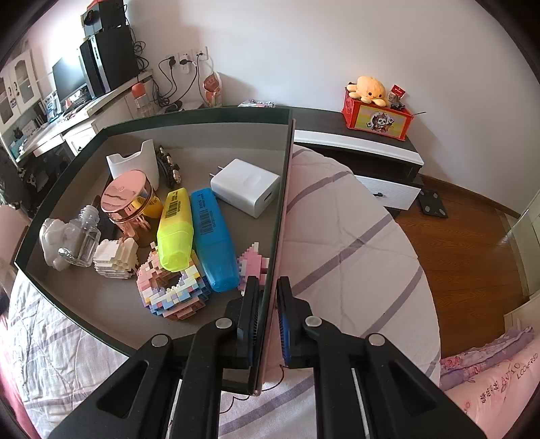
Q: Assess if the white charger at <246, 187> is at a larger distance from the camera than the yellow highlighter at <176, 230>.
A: yes
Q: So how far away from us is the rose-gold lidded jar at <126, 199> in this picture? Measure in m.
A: 0.126 meters
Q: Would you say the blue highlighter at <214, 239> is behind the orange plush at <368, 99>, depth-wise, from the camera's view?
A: no
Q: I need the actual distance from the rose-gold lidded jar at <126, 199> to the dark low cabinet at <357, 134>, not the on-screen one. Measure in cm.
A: 97.2 centimeters
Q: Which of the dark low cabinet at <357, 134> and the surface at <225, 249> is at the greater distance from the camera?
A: the dark low cabinet at <357, 134>
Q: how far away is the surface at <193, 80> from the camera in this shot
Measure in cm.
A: 86.6 centimeters
